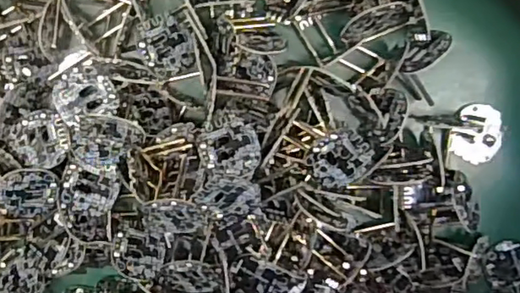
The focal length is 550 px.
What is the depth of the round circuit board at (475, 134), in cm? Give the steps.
Edge pixels: (475, 103), (475, 165)
Physical size ≈ 2.6 cm
Apparent size = 165 - 103 = 62 px
Depth = focal length · physical size / apparent size = 550 · 2.6 / 62 = 23.1 cm
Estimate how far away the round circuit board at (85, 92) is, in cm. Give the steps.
Edge pixels: (51, 103), (113, 85)
Physical size ≈ 2.4 cm
Apparent size = √((113 - 51)² + (103 - 85)²) = 65 px
Depth = focal length · physical size / apparent size = 550 · 2.4 / 65 = 20.3 cm
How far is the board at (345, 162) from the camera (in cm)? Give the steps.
Edge pixels: (308, 158), (372, 158)
Physical size ≈ 2.4 cm
Apparent size = 372 - 308 = 64 px
Depth = focal length · physical size / apparent size = 550 · 2.4 / 64 = 20.6 cm
